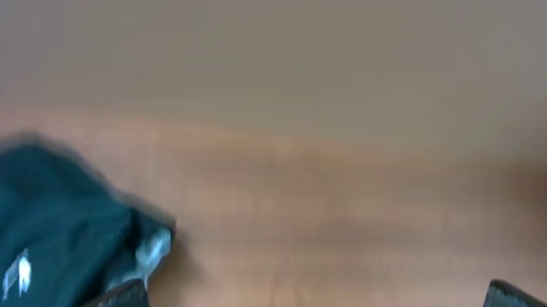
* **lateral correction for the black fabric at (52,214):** Left.
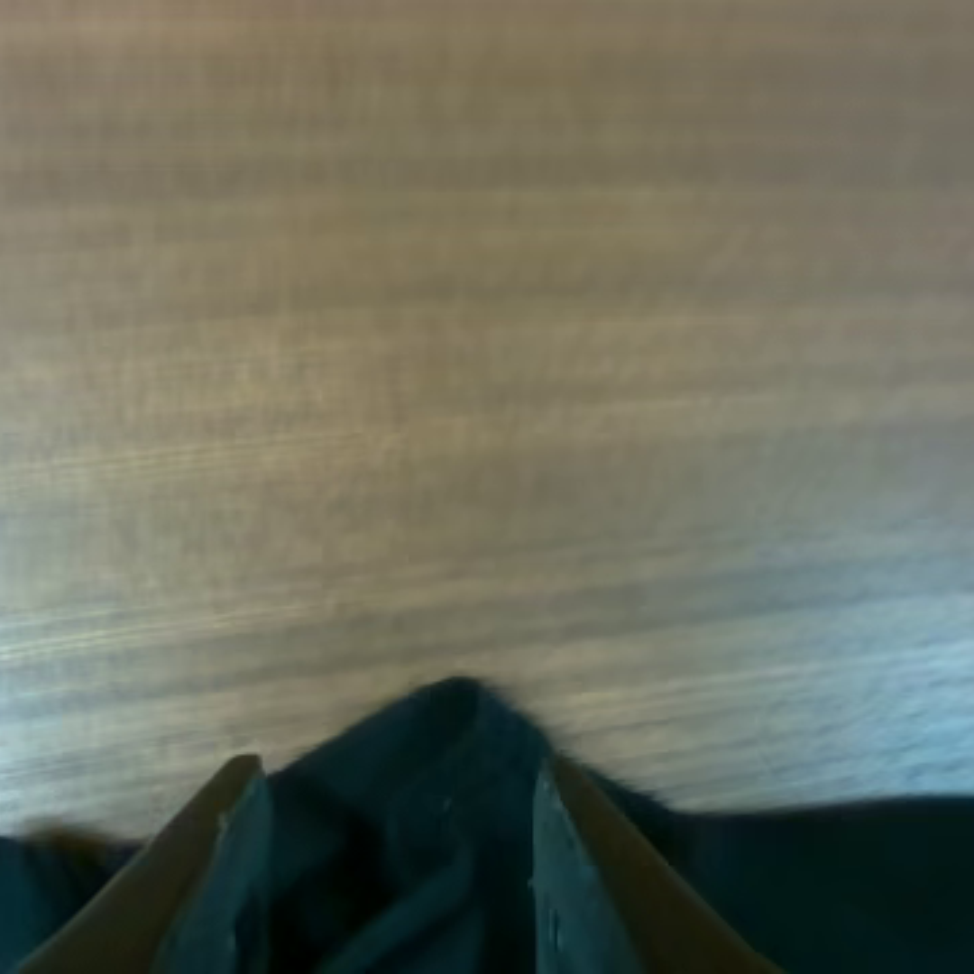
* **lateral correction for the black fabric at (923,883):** Right.
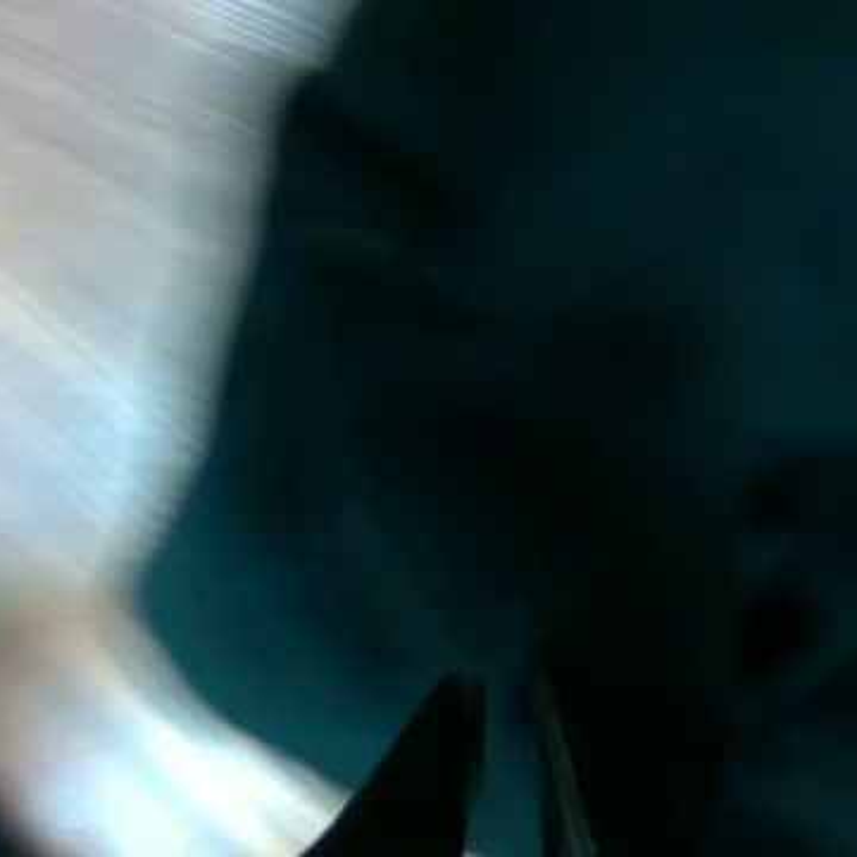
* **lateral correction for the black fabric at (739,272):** Right.
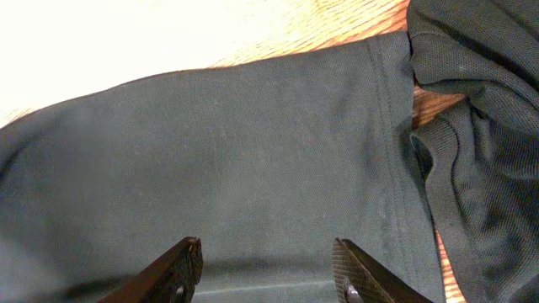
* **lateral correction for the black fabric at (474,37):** Right.
